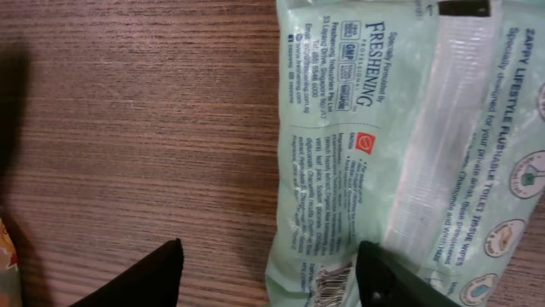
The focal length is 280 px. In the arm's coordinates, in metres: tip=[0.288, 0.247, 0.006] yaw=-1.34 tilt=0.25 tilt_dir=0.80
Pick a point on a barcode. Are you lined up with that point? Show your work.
Barcode: at (332, 280)
Spot straight below the gripper: (276, 226)
Error right in the picture ≈ 0.022 m
Error up in the picture ≈ -0.010 m
Picture right, in the arm's axes = (cos(yaw), sin(yaw)) = (cos(-1.34), sin(-1.34)) = (0.229, -0.973)
Picture up, in the arm's axes = (-sin(yaw), cos(yaw)) = (0.973, 0.229)
Move = error right × picture right + error up × picture up = 0.022 × (0.229, -0.973) + (-0.010) × (0.973, 0.229) = (-0.005, -0.024) m
Goal = tip + move = (0.288, 0.247) + (-0.005, -0.024) = (0.283, 0.223) m
Length of the move = √((-0.005)² + (-0.024)²) = 0.025 m
Lined up (within 0.02 m)? 0.025 ≥ 0.02, so no
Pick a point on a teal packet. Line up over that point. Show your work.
Teal packet: at (411, 143)
Spot straight below the gripper: (276, 226)
Error right in the picture ≈ 0.039 m
Error up in the picture ≈ 0.041 m
Picture right, in the arm's axes = (cos(yaw), sin(yaw)) = (cos(-1.34), sin(-1.34)) = (0.229, -0.973)
Picture up, in the arm's axes = (-sin(yaw), cos(yaw)) = (0.973, 0.229)
Move = error right × picture right + error up × picture up = 0.039 × (0.229, -0.973) + 0.041 × (0.973, 0.229) = (0.049, -0.029) m
Goal = tip + move = (0.288, 0.247) + (0.049, -0.029) = (0.337, 0.218) m
Length of the move = √(0.049² + (-0.029)²) = 0.057 m
Lined up to begin with (within 0.02 m)? 0.057 ≥ 0.02, so no
